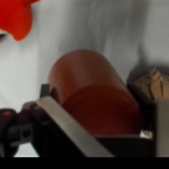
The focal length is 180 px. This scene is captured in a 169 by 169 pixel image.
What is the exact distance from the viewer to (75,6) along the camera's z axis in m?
0.263

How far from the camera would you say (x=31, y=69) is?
290 millimetres

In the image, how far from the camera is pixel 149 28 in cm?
28.3

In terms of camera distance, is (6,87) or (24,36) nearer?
(24,36)

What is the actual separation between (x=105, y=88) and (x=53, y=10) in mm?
195

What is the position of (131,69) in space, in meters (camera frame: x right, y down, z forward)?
(0.074, -0.025, 0.303)

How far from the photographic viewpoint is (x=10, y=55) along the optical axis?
0.917 ft

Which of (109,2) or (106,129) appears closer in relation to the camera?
(106,129)

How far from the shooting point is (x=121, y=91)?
12.0 cm

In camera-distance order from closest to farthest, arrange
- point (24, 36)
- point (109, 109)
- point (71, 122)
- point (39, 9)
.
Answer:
point (71, 122), point (109, 109), point (24, 36), point (39, 9)

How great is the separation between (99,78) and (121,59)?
18.3 cm

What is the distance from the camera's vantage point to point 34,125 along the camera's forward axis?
0.336 feet

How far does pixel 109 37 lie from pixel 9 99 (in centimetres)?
20.1

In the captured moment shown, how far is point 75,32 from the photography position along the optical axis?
0.906 ft

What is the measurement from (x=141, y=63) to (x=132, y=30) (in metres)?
0.056

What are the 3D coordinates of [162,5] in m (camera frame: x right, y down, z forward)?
(0.112, -0.117, 0.273)

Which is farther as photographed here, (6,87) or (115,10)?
(6,87)

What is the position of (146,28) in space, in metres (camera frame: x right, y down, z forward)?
(0.092, -0.086, 0.282)

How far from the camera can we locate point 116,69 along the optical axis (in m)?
0.301

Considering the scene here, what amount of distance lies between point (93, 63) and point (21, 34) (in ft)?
0.369

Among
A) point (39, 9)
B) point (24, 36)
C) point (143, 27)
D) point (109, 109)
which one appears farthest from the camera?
point (143, 27)

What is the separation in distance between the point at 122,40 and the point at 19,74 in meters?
0.177

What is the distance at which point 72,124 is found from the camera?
9.0cm
